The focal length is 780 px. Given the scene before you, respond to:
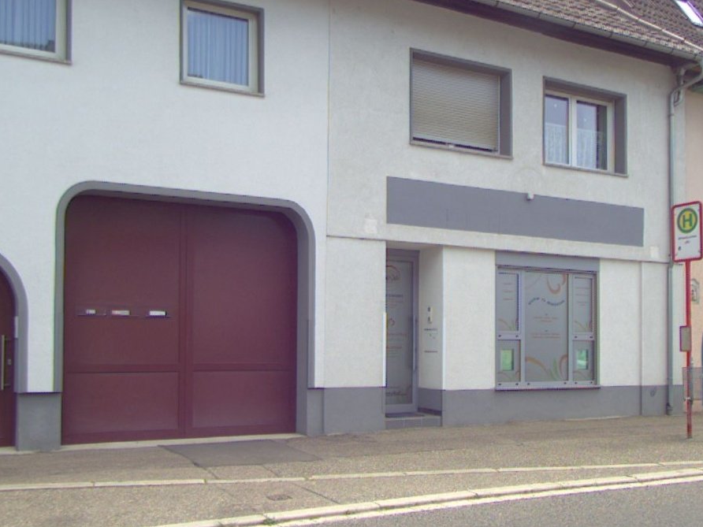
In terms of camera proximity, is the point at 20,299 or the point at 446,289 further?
the point at 446,289

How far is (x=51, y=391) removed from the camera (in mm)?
8812

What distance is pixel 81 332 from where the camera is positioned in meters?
9.35

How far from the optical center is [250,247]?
34.3 ft

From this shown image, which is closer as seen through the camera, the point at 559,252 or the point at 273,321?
the point at 273,321

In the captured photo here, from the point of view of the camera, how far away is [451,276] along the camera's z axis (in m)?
11.6

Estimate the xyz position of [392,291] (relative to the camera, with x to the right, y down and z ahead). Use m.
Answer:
(0.63, 0.41, 11.99)

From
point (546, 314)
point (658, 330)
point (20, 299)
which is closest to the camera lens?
point (20, 299)

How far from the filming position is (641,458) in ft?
28.2

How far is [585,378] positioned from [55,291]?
8.45 metres

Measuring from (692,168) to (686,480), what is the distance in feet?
27.6

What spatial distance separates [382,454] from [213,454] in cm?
185

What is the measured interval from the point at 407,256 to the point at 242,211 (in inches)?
114

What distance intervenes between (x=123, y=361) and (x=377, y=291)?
357 centimetres

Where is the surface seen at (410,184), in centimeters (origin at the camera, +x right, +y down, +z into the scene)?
(83, -109, 1131)

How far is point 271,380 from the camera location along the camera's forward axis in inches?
411

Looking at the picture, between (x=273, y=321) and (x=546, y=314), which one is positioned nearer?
(x=273, y=321)

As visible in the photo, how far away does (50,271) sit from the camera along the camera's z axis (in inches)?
348

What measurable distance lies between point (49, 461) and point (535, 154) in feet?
27.8

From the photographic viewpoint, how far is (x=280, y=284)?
10.6 meters

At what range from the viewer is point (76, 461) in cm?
780

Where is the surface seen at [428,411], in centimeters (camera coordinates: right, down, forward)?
(112, 210, 1130)

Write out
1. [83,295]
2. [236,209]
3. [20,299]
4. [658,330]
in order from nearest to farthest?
[20,299]
[83,295]
[236,209]
[658,330]
